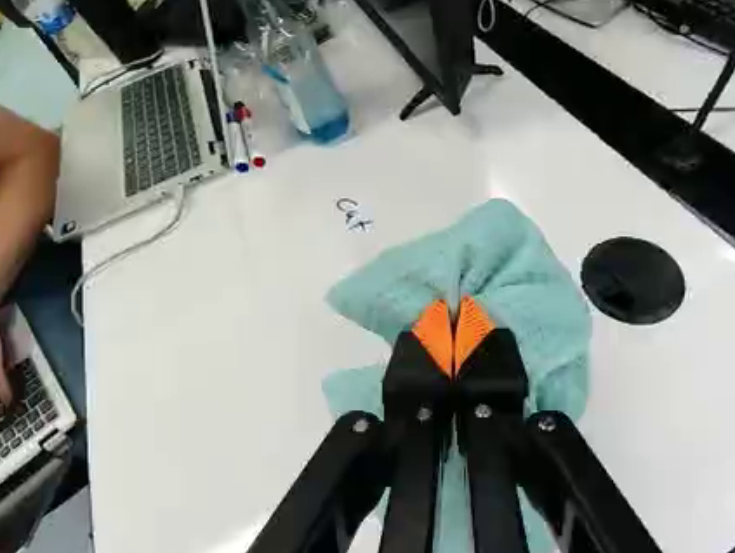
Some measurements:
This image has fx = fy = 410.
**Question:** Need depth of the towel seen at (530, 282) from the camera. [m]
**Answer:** 0.188

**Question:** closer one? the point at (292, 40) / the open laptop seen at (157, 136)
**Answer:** point at (292, 40)

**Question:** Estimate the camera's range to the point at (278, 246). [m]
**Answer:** 0.487

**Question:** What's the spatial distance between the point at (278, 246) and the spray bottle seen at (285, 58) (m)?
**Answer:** 0.207

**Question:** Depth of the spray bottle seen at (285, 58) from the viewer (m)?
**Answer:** 0.463

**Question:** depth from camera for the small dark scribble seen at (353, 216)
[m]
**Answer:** 0.477

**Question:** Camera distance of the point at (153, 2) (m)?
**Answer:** 0.729

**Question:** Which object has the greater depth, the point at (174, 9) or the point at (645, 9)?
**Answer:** point at (174, 9)

